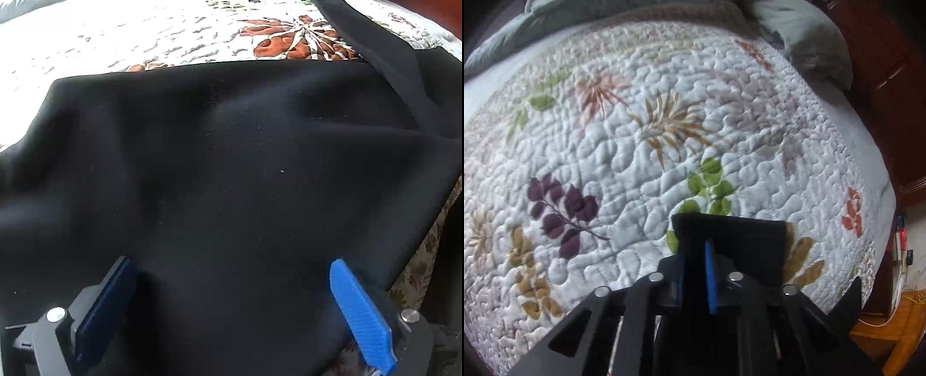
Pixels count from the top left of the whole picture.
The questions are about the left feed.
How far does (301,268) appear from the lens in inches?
4.12

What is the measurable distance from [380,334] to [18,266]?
5.85 inches

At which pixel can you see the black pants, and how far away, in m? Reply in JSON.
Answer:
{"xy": [232, 176], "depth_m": 0.129}

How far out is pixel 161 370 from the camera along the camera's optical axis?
0.08 metres

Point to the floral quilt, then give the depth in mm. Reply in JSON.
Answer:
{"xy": [146, 21], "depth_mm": 292}

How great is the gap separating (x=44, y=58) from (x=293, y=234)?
341 millimetres

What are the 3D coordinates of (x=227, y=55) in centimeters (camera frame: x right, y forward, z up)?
(-0.3, 22.6, 12.4)

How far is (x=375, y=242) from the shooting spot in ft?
0.36

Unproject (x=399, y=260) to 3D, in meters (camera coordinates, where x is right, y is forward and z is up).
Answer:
(0.080, 0.103, -0.034)

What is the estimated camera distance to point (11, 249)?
0.313 feet

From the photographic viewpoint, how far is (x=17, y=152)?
0.12 m

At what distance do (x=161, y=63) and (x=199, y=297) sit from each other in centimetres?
19.8

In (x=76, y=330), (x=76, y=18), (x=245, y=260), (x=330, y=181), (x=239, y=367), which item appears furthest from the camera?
(x=76, y=18)

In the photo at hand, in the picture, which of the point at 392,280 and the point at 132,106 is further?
the point at 132,106

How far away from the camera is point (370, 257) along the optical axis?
0.11 metres

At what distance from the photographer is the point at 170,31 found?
0.26 meters

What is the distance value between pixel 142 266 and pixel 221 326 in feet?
0.13

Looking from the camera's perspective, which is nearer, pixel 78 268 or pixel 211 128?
pixel 78 268

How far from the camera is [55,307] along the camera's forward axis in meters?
0.09
